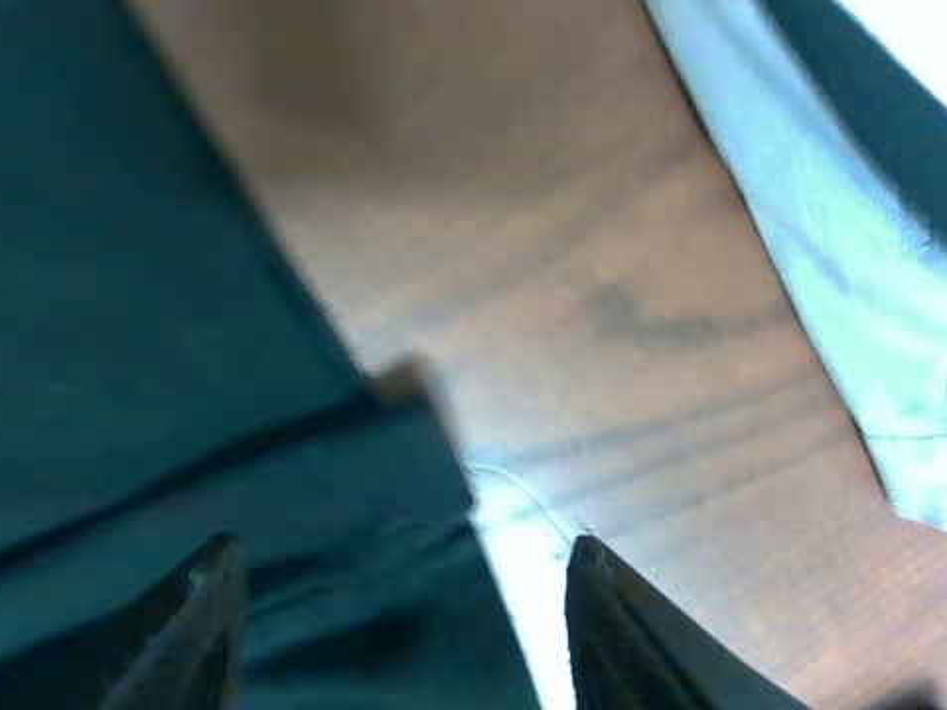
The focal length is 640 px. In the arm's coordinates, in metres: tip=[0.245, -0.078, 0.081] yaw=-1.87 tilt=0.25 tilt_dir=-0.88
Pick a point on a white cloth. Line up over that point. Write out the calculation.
White cloth: at (932, 352)
Spot straight below the gripper: (360, 391)
Offset right in the image ~ 0.168 m
Offset up in the image ~ 0.015 m
Image right, in the arm's axes = (cos(yaw), sin(yaw)) = (cos(-1.87), sin(-1.87)) = (-0.295, -0.956)
Image up, in the arm's axes = (-sin(yaw), cos(yaw)) = (0.956, -0.295)
Move = offset right * image right + offset up * image up = 0.168 * (-0.295, -0.956) + 0.015 * (0.956, -0.295) = (-0.035, -0.165) m
Target = tip + move = (0.245, -0.078) + (-0.035, -0.165) = (0.210, -0.243) m
Length of the move = sqrt((-0.035)**2 + (-0.165)**2) = 0.169 m
Lined up before moving (within 0.02 m)? 0.169 >= 0.02, so no
